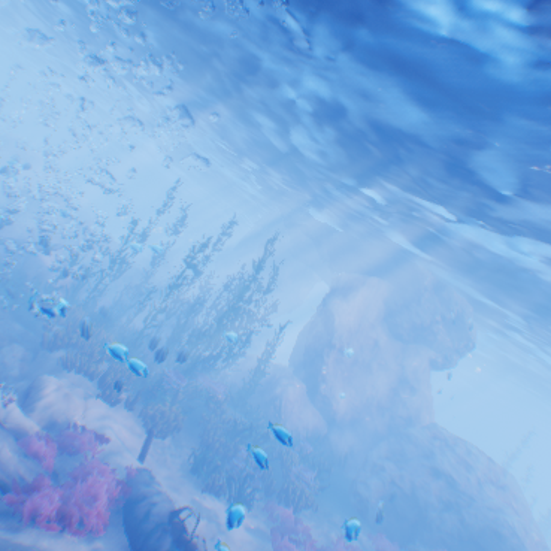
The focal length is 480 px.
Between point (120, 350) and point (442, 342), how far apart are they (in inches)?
929

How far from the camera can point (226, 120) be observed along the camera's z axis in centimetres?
2530

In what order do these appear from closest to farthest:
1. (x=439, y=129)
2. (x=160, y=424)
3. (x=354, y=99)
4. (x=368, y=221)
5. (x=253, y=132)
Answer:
1. (x=439, y=129)
2. (x=354, y=99)
3. (x=160, y=424)
4. (x=253, y=132)
5. (x=368, y=221)

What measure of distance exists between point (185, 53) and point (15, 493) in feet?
54.3

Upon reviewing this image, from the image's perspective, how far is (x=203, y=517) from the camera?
1504 cm

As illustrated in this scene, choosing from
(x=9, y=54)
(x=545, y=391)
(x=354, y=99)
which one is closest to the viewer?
(x=354, y=99)

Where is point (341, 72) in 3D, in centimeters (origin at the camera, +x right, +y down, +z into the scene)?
(194, -602, 1324)

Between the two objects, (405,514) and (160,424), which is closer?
(160,424)

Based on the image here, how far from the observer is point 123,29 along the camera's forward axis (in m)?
21.3

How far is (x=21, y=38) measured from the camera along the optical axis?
1576 inches

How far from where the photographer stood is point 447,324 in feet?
98.2

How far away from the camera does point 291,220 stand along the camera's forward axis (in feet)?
122

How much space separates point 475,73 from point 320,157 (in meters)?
12.1

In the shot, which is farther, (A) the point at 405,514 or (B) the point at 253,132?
(B) the point at 253,132

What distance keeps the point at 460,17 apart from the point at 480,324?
99.8 feet

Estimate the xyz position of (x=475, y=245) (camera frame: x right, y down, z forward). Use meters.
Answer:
(8.58, -1.42, 20.30)

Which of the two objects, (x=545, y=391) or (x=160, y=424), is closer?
(x=160, y=424)

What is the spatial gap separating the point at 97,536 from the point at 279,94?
47.4 ft

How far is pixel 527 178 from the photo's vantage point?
12737 mm

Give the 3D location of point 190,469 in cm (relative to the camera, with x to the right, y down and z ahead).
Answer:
(-284, 633, 1745)

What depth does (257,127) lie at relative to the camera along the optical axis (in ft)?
76.0

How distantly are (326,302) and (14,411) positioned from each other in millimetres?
17630

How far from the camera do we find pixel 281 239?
136ft
